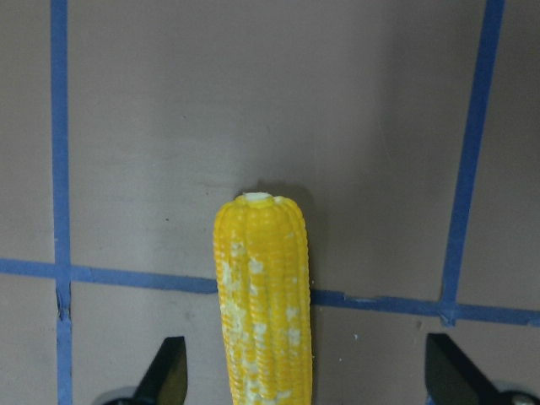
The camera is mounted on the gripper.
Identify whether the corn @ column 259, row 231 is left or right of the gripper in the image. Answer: In the photo, the corn @ column 259, row 231 is found to the left of the gripper.
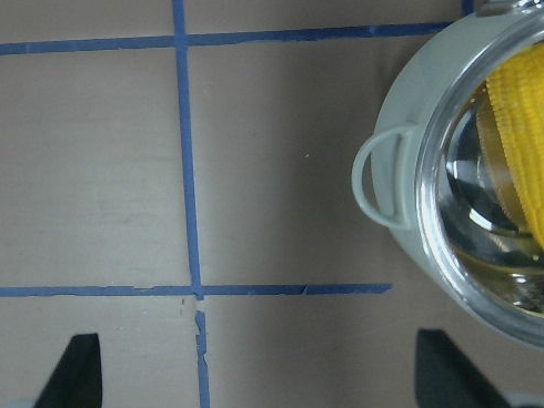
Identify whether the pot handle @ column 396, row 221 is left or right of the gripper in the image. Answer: In the photo, the pot handle @ column 396, row 221 is found to the right of the gripper.
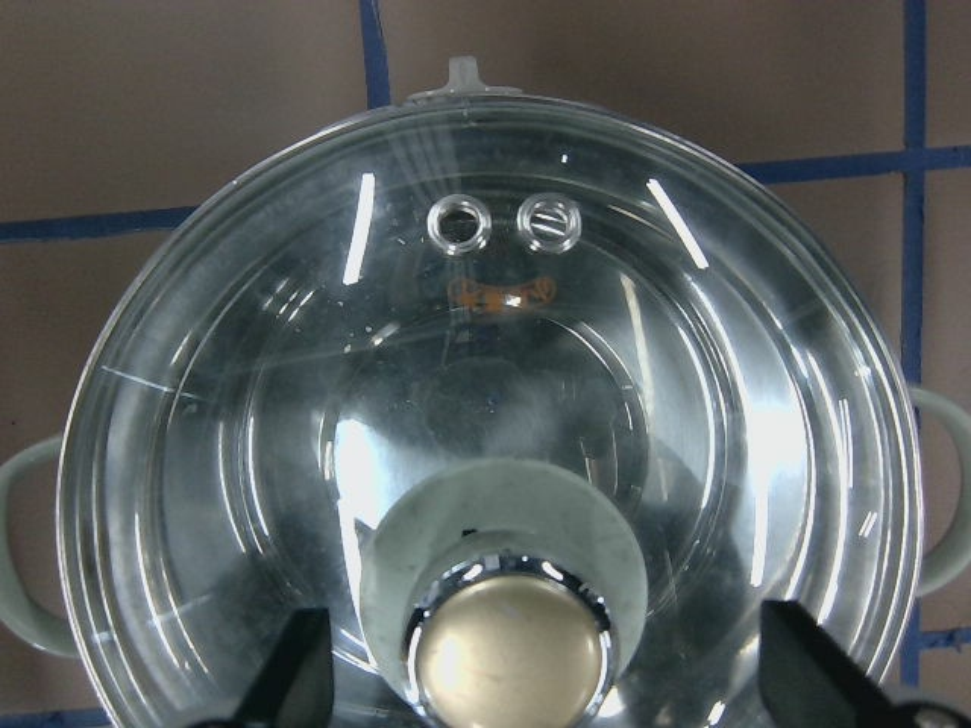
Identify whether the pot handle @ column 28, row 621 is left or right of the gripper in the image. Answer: In the photo, the pot handle @ column 28, row 621 is found to the left of the gripper.
